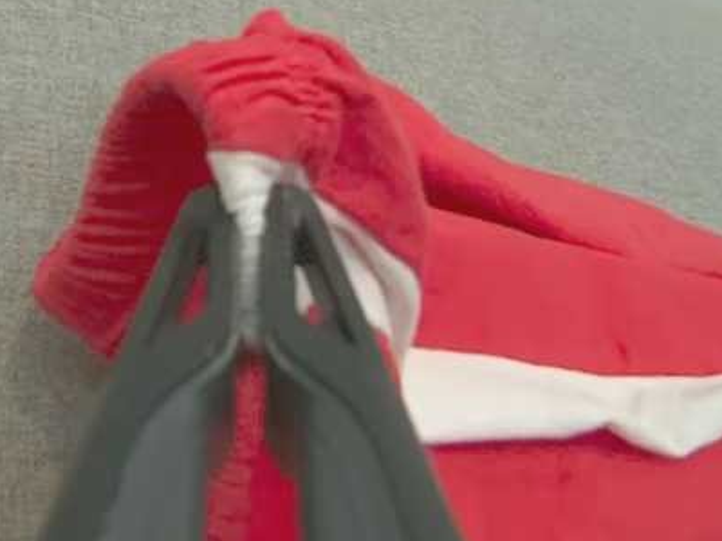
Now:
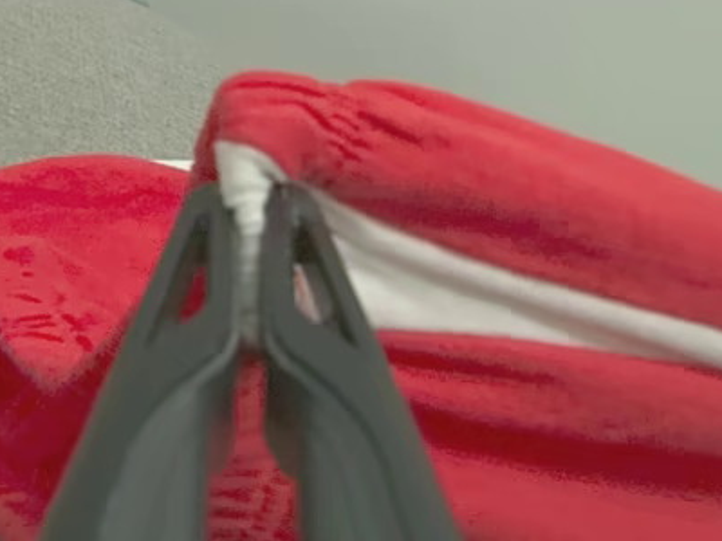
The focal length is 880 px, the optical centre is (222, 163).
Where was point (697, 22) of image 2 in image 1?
out of view
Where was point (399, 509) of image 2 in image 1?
on the gripper
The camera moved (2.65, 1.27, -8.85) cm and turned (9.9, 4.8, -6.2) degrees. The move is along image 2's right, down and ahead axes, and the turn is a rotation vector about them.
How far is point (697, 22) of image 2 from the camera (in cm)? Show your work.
In image 1: out of view, so can't triangulate
Depth ≈ 88.7 cm
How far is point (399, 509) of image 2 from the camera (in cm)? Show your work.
In image 1: it moves with the camera, so can't triangulate
Depth ≈ 6.4 cm
